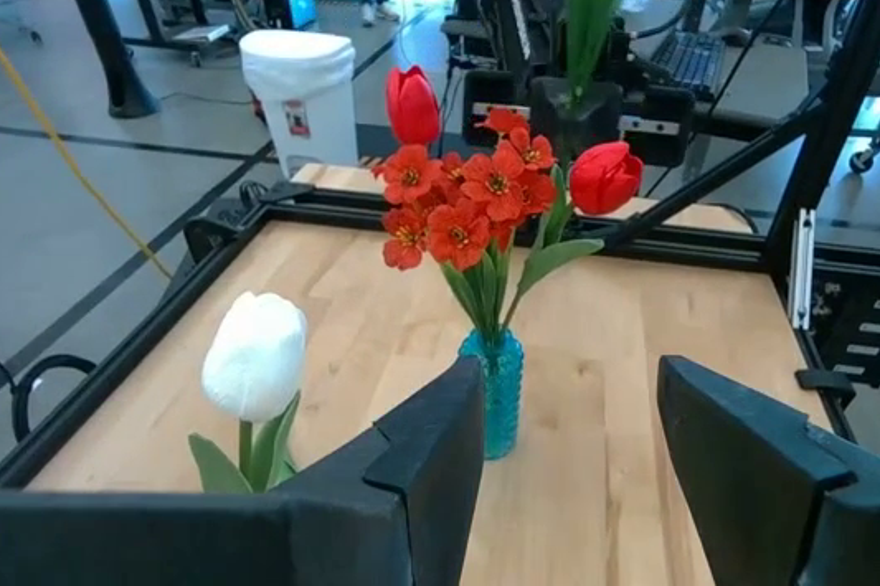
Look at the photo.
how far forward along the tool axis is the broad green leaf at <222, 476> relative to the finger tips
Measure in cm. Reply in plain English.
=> Projected onto the approach axis, the distance from the fingertips to the broad green leaf at <222, 476> comes to 5.6 centimeters.
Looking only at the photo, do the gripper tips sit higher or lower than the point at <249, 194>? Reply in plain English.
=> The gripper tips are lower in the photo.
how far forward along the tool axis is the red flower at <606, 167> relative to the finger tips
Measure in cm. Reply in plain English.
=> Projected onto the approach axis, the distance from the fingertips to the red flower at <606, 167> comes to 19.1 centimeters.
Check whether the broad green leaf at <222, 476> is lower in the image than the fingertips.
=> Yes.
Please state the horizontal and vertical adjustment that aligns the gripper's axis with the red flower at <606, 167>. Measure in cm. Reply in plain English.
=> Aligning the claw with the red flower at <606, 167> in the gripper frame takes 3.4 centimeters to the right and 2.2 centimeters up.
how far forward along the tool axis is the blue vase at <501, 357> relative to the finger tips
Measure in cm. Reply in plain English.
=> Projected onto the approach axis, the distance from the fingertips to the blue vase at <501, 357> comes to 29.3 centimeters.
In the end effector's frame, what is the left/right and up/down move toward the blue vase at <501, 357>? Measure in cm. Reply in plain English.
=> Aligning the claw with the blue vase at <501, 357> in the tool frame takes 2.7 centimeters to the left and 14.1 centimeters down.
